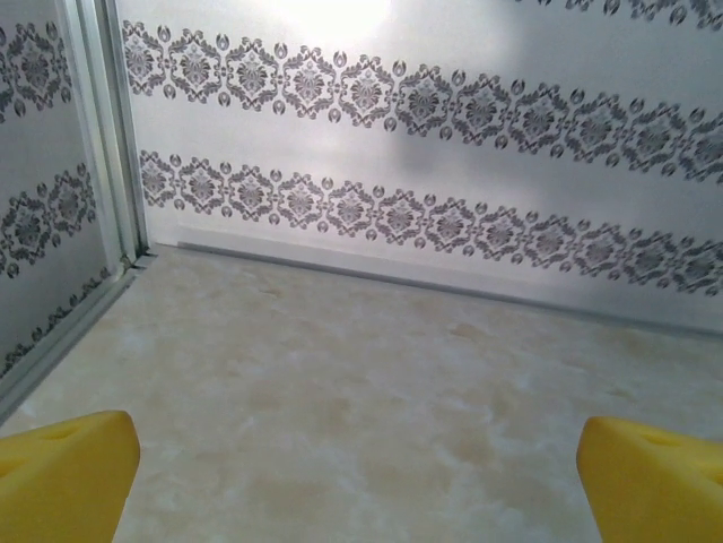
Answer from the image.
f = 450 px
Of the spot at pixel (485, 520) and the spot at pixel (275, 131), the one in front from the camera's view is the spot at pixel (485, 520).
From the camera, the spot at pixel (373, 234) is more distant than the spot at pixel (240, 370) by 14.7cm.
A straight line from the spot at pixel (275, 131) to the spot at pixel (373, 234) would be 16.4cm long.
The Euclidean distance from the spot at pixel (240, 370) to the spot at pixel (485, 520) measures 22.9cm.
